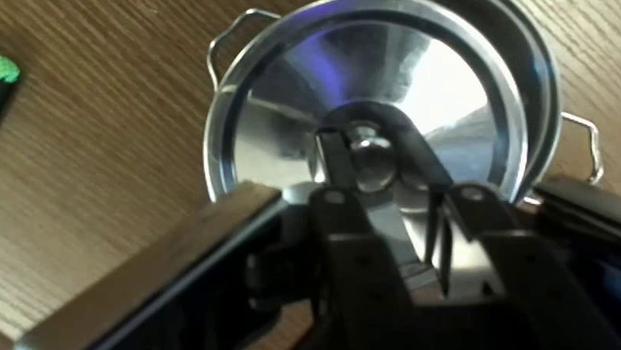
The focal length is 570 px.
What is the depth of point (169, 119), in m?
0.23
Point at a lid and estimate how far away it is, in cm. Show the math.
Position in the image: (379, 47)
Endpoints: (215, 96), (519, 95)
Span in the image = √((519 − 215)² + (96 − 95)²) = 304 px
Real span ≈ 10.0 cm
Depth = focal length × real span / span in the image = 570 × 10.0 / 304 = 18.8 cm
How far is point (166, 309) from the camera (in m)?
0.09
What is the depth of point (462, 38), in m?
0.18
